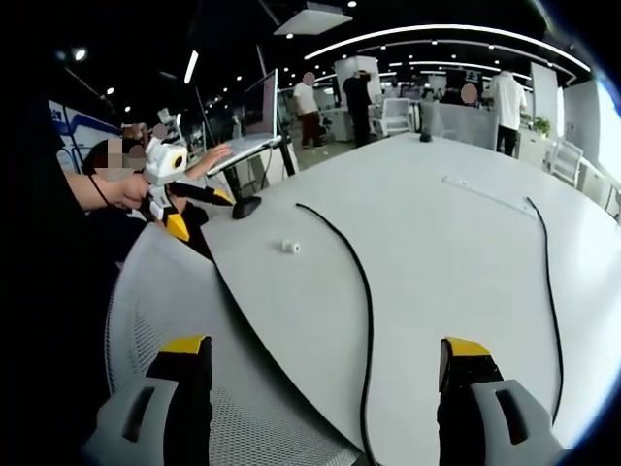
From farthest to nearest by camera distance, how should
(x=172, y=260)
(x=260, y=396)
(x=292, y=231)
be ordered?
(x=292, y=231) > (x=172, y=260) > (x=260, y=396)

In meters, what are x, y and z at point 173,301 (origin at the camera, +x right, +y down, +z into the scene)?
(-0.204, 0.084, 0.226)

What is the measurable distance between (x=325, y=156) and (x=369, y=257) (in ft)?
10.999

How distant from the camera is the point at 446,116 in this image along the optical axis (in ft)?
2.840

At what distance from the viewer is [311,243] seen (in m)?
0.381

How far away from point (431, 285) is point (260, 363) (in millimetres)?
253

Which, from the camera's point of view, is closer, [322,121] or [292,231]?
[292,231]

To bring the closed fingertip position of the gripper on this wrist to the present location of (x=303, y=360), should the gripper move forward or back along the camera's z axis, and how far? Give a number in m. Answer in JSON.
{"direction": "forward", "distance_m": 0.086}

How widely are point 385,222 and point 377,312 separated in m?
0.197

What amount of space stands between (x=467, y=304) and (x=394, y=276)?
0.117 m

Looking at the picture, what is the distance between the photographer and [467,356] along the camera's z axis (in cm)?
6.8

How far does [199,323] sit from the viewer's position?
0.234 metres

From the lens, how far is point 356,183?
0.546m

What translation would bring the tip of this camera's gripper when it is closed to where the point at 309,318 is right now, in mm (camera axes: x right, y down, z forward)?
(-17, 40, 132)

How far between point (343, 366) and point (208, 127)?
164.5cm

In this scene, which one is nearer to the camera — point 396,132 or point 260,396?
point 260,396

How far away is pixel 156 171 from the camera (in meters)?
0.239

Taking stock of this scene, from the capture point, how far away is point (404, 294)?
0.255 meters

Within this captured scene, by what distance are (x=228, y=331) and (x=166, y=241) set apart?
0.206 meters

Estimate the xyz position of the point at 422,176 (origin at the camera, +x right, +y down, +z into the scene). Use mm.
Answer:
(300, -189, 524)

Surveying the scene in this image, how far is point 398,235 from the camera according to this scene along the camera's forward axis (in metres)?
0.349

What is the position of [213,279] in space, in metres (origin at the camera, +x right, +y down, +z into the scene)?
(-0.206, 0.074, 0.362)

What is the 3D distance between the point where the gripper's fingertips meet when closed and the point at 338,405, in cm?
11.4

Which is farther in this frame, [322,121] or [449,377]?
[322,121]

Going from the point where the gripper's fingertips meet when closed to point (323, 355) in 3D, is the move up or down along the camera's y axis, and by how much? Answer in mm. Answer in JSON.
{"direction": "down", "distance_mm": 71}

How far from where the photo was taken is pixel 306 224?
1.420ft

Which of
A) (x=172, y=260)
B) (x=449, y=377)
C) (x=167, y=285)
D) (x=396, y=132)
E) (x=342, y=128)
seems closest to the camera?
(x=449, y=377)
